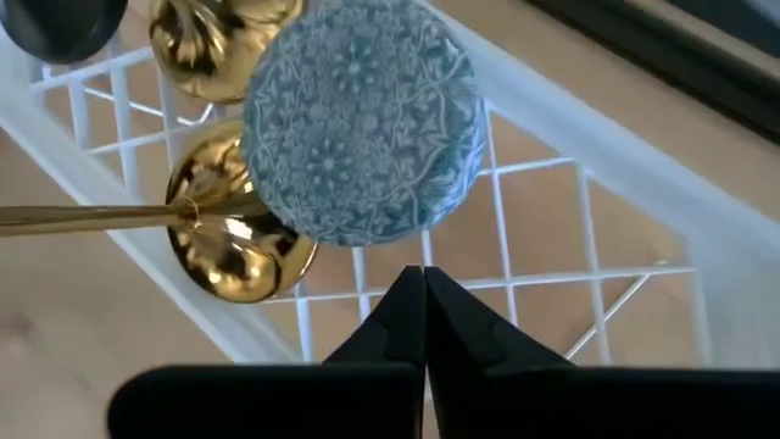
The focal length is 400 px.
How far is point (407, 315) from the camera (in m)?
0.076
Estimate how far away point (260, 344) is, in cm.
14.7
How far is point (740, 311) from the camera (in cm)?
10.7
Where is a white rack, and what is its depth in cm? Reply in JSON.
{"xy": [733, 237], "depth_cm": 10.2}
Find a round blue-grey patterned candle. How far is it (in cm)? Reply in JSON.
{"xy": [367, 117], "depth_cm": 9.1}
